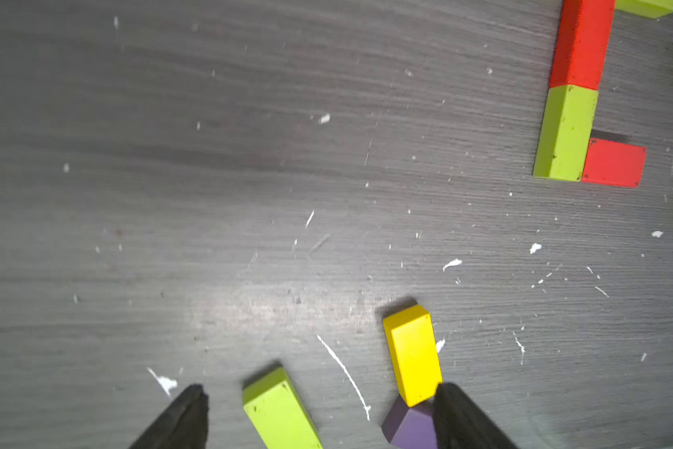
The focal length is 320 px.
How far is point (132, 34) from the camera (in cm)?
16.1
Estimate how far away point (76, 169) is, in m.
0.165
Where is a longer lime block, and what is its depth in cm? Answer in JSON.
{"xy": [571, 101], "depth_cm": 21.4}
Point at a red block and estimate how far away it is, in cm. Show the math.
Location: (587, 15)
Edge pixels: (558, 33), (608, 41)
Size in the image = √((608 − 558)² + (41 − 33)²) = 51 px
True size ≈ 3.3 cm
Depth = focal length × true size / size in the image = 320 × 3.3 / 51 = 20.7 cm
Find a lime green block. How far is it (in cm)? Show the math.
Location: (273, 407)
Edge pixels: (259, 435), (304, 408)
Size in the image = √((304 − 259)² + (435 − 408)²) = 52 px
True size ≈ 3.2 cm
Depth = focal length × true size / size in the image = 320 × 3.2 / 52 = 19.7 cm
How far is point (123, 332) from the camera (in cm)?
18.3
